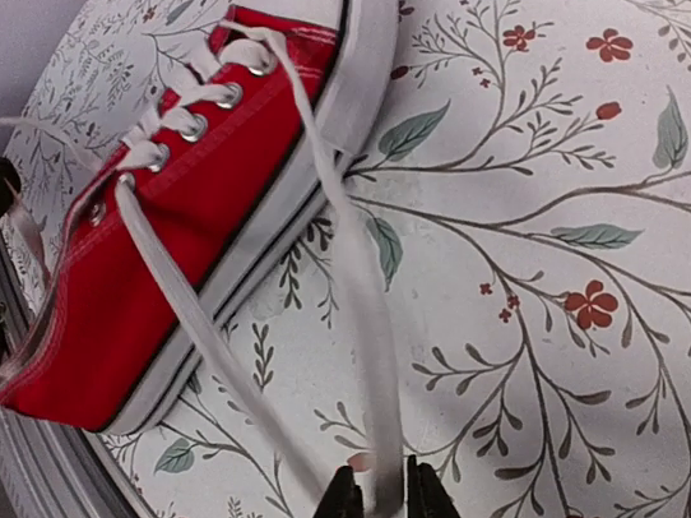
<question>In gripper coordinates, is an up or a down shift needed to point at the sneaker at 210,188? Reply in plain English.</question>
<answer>Shift up.</answer>
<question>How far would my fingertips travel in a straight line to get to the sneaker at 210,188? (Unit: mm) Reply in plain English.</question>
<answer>Around 103 millimetres to the sneaker at 210,188.</answer>
